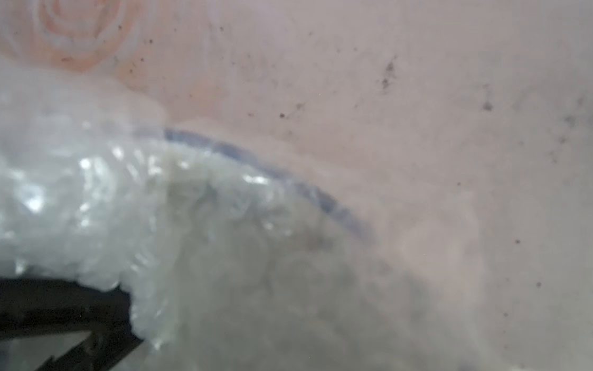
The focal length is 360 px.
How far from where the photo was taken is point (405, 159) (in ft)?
0.326

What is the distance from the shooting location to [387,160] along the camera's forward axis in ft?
0.330

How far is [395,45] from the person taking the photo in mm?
96

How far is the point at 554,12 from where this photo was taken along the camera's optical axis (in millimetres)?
87

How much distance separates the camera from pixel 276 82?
104mm

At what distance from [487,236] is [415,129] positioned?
0.035 m

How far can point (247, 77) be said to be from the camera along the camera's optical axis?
105mm

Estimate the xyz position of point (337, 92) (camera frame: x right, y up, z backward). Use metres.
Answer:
(0.012, 0.025, -0.101)

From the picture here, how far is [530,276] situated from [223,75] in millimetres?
103

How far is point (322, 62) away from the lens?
101mm

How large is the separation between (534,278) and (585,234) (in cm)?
1.7

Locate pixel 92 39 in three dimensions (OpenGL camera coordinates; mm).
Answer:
(-64, 43, -113)

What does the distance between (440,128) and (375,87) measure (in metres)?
0.021

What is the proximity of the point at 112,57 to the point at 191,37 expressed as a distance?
0.091ft

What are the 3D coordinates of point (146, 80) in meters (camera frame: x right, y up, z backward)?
(-0.047, 0.030, -0.112)

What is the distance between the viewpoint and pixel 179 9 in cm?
10.6

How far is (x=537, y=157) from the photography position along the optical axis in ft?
0.305
